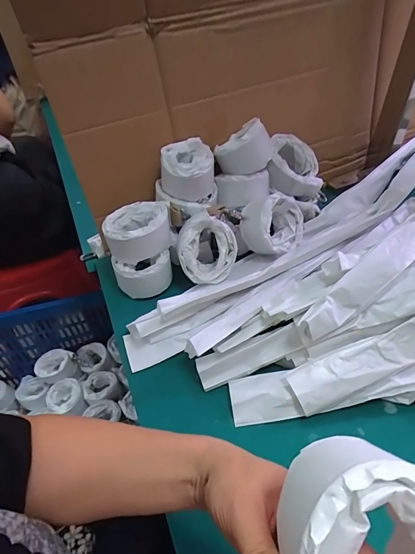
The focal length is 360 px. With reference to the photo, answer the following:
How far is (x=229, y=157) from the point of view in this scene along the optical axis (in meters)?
0.551

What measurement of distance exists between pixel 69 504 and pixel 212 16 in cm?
61.7

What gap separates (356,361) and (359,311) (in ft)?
0.190

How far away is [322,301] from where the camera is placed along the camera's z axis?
1.342ft

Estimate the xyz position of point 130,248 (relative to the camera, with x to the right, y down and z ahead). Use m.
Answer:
(-0.109, -0.040, 0.504)

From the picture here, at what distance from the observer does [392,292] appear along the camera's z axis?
0.422 metres

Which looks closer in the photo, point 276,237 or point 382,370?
point 382,370

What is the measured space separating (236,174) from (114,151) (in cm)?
21.3

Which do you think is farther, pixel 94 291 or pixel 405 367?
pixel 94 291

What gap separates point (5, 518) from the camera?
0.692ft

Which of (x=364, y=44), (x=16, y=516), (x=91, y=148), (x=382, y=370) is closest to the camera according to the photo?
(x=16, y=516)

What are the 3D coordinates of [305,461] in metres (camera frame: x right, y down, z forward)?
(0.057, 0.106, 0.205)

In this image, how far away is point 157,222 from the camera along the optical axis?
0.519 m

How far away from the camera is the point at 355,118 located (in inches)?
29.00

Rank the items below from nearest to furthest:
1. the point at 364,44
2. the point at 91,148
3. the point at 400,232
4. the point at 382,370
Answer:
1. the point at 382,370
2. the point at 400,232
3. the point at 91,148
4. the point at 364,44

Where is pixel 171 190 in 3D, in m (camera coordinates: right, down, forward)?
(-0.056, -0.134, 0.549)

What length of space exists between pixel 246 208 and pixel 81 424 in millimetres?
375

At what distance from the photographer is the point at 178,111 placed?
0.565 meters

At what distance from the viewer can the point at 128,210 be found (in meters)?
0.543

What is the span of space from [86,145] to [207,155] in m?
0.197

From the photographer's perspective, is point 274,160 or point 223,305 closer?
point 223,305

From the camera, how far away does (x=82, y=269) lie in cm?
103.5

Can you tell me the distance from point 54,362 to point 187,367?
2.511 ft
